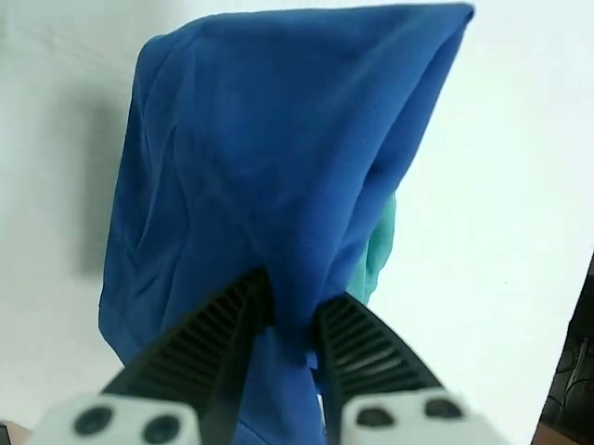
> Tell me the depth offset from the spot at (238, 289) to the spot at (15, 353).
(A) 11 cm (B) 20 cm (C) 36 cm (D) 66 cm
(A)
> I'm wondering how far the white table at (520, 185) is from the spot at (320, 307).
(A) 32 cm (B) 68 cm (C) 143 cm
(A)
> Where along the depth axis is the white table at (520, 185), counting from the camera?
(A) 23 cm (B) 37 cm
(B)
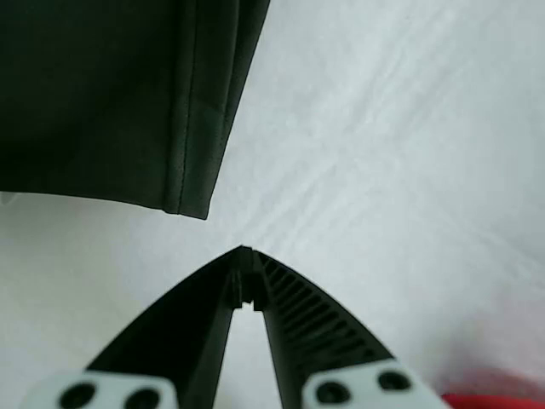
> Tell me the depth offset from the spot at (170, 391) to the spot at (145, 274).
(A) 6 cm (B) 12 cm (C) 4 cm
(B)
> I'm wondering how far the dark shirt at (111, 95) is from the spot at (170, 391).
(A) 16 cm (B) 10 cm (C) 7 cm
(B)
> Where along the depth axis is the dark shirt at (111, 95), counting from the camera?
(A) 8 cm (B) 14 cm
(B)
